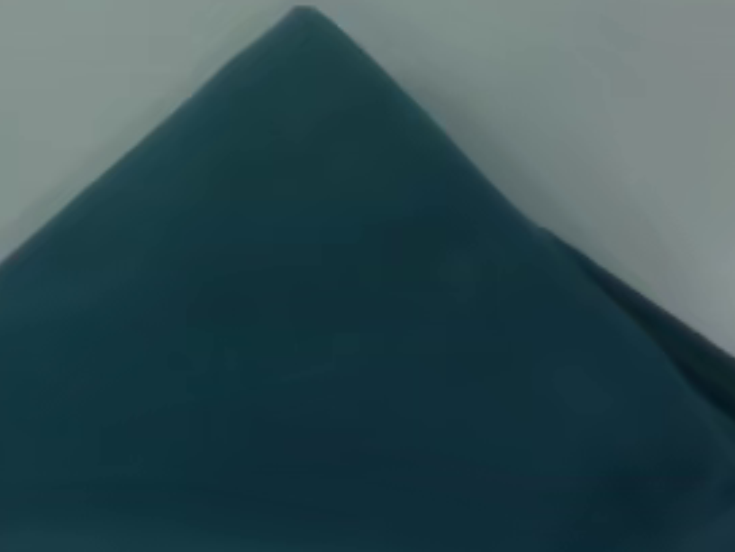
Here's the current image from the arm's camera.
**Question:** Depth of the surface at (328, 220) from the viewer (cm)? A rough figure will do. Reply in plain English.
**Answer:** In camera coordinates, the surface at (328, 220) has a depth of 28 cm.

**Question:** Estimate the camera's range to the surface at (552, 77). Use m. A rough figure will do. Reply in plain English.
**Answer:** In this image, the depth of the surface at (552, 77) is roughly 0.31 m.

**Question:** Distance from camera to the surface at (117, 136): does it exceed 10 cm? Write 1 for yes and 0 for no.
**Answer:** 1

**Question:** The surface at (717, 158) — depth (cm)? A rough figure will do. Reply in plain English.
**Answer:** The distance from the camera to the surface at (717, 158) is 30 cm.

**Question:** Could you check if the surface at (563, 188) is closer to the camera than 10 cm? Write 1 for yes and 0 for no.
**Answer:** 0

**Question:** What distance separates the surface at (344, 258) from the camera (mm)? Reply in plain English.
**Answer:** Seen from the camera, the surface at (344, 258) lies at a depth of 281 mm.

